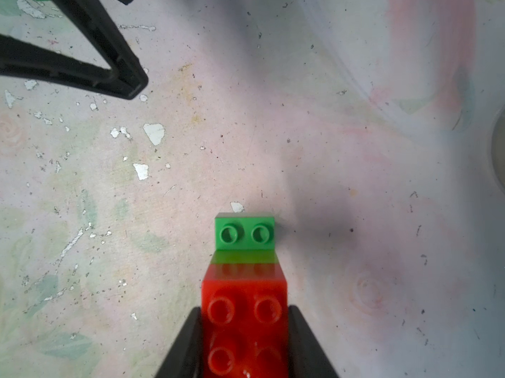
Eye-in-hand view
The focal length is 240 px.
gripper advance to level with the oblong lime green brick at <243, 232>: 1.1 inches
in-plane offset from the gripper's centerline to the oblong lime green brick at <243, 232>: 0.1 inches right, then 0.7 inches up
